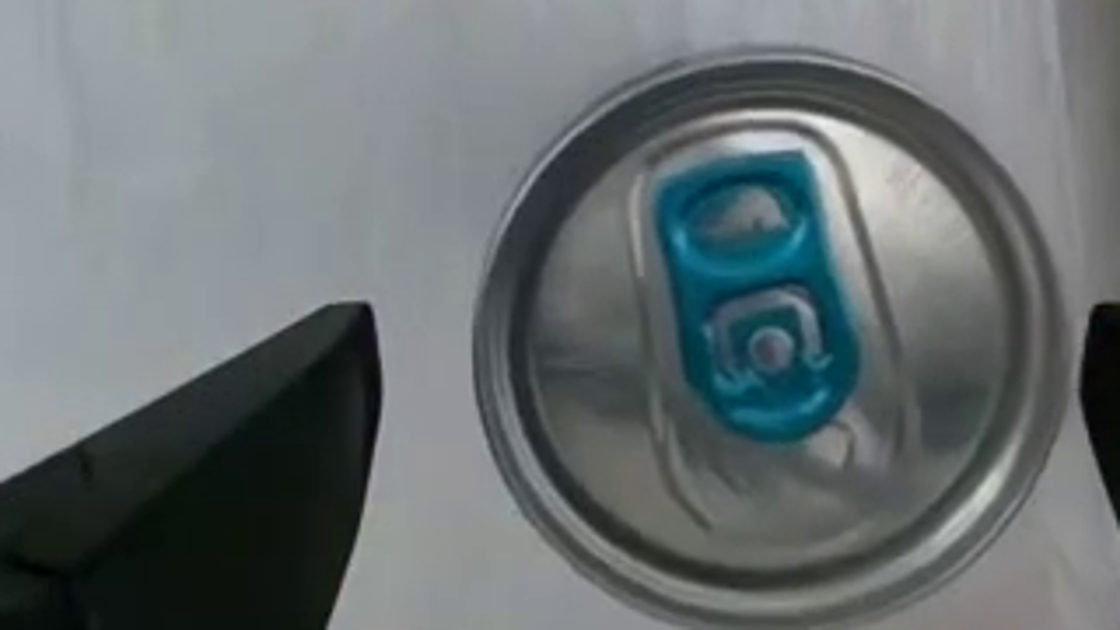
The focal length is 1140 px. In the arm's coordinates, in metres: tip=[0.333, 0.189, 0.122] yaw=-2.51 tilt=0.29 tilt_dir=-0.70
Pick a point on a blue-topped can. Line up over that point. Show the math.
Blue-topped can: at (775, 372)
Going straight down, the gripper lands at: (748, 370)
Gap right in the image ≈ 0.003 m
Gap up in the image ≈ 0.002 m
Image right, in the arm's axes = (cos(yaw), sin(yaw)) = (cos(-2.51), sin(-2.51)) = (-0.807, -0.590)
Image up, in the arm's axes = (-sin(yaw), cos(yaw)) = (0.590, -0.807)
Move = gap right * image right + gap up * image up = 0.003 * (-0.807, -0.590) + 0.002 * (0.590, -0.807) = (-0.001, -0.003) m
Target = tip + move = (0.333, 0.189) + (-0.001, -0.003) = (0.332, 0.186) m
Distance to move = sqrt((-0.001)^2 + (-0.003)^2) = 0.003 m
Already lined up (within 0.02 m)? 0.003 < 0.02, so yes
